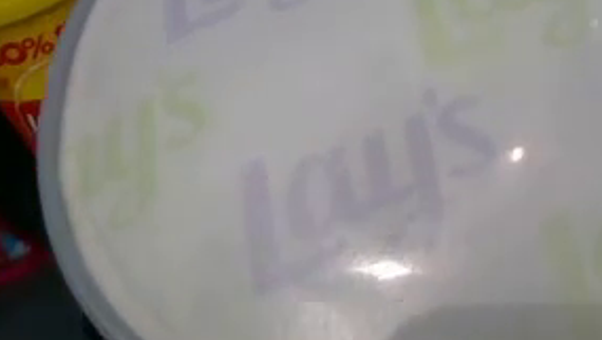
1. What's the camera's distance to the spot at <36, 11>, in centimeters?
About 23.1 centimeters.
2. What's the camera's distance to the spot at <13, 220>, in centimeters?
About 47.8 centimeters.
3. What's the camera's distance to the spot at <30, 296>, in centimeters?
About 44.0 centimeters.
4. What's the camera's distance to the spot at <15, 303>, in centimeters?
About 44.1 centimeters.
5. What's the camera's distance to the spot at <53, 13>, in centimeters?
About 23.6 centimeters.
6. The spot at <15, 303> from the spot at <30, 296>, distance, in centimeters?
Just about 1.0 centimeters.
7. Between the spot at <36, 11> and the spot at <53, 13>, what's the distance, in centimeters?
Close to 0.6 centimeters.
